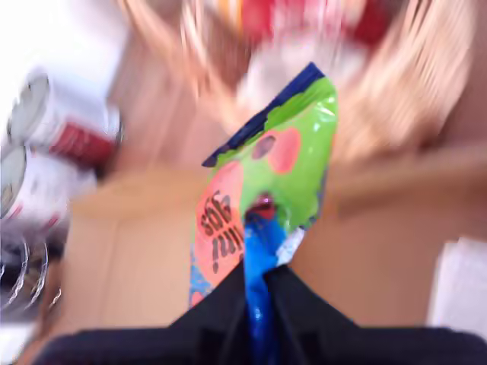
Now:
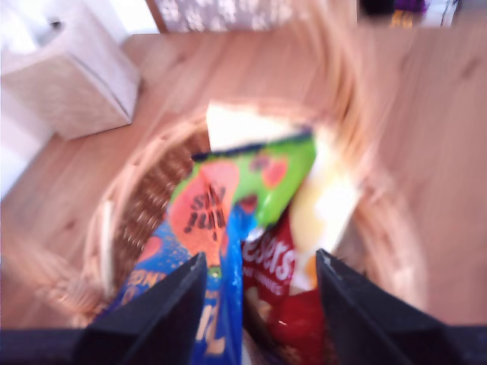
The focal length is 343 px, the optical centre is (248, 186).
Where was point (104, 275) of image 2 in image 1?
[202, 55]
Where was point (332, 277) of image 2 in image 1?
on the gripper
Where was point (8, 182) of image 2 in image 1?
[109, 77]
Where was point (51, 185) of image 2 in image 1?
[142, 69]
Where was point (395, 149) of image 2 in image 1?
out of view
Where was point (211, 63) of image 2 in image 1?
out of view
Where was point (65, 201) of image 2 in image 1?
[157, 76]
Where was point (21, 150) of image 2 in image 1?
[112, 48]
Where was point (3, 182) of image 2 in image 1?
[106, 78]
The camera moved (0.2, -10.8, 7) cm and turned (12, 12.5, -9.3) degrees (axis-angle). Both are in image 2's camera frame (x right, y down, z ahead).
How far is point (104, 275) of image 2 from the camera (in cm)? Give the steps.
Match in image 1: (202, 55)
Lens distortion: small
Without the rotation = (202, 55) rotated by (-12, -12.5, 9.3) degrees = (144, 117)
Shift in y = 117 - 275 = -158 px
Pixels from centre = 117 - 186 = -69 px
Depth = (focal length * move down - pixels from centre * move ahead) / shift = (343 * (-10.8) - (-69) * 7) / (-158) = (-3704.4 - (-483)) / (-158) = -3221.4 / (-158) = 20.4 cm
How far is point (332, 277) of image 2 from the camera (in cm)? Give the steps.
Match in image 1: it moves with the camera, so can't triangulate
Estimated depth ~ 10.9 cm
